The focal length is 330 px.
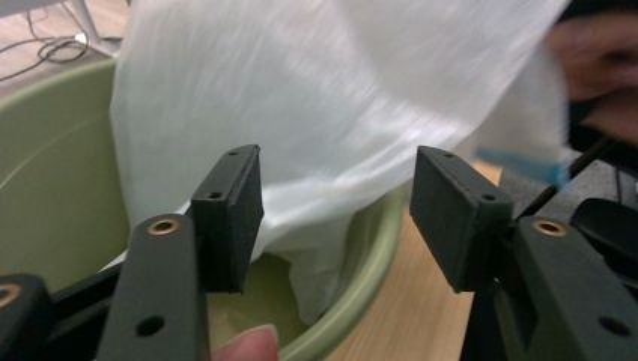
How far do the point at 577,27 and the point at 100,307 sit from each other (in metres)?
0.222

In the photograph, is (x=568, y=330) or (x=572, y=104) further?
(x=572, y=104)

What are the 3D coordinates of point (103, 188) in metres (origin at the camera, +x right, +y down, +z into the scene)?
(-0.156, 0.006, 0.234)

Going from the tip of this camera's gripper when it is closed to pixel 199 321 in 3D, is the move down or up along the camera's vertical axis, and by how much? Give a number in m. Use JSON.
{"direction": "down", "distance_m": 0.028}

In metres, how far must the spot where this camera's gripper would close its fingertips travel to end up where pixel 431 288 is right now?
0.274

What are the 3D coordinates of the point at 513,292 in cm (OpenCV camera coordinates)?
(4.4, 2.5, 7.4)

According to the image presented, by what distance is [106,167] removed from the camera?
233 millimetres

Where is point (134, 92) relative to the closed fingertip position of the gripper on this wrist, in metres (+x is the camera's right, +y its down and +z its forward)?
(-0.128, -0.054, 0.109)

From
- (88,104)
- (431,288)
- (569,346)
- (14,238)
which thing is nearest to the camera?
(569,346)

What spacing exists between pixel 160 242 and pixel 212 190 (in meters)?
0.019

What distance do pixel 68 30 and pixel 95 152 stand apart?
7.222 ft

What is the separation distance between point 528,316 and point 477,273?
0.052 ft

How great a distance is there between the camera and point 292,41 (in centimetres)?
18.6

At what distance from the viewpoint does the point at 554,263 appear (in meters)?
0.062

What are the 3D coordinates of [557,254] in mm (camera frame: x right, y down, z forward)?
(48, 15, 65)

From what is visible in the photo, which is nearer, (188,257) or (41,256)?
(188,257)

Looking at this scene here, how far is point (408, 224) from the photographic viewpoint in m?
0.385

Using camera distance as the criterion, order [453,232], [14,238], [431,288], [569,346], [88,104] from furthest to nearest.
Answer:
[431,288]
[88,104]
[14,238]
[453,232]
[569,346]

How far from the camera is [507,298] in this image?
74mm

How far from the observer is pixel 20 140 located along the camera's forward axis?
180 millimetres

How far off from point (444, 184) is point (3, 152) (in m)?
0.219

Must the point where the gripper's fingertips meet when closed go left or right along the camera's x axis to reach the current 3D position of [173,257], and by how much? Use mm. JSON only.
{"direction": "left", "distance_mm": 35}

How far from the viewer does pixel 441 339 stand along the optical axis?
298 millimetres

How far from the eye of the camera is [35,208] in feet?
0.638

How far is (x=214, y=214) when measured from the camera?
0.080 m

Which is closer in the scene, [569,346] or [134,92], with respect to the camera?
[569,346]

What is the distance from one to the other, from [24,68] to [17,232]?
1.988 meters
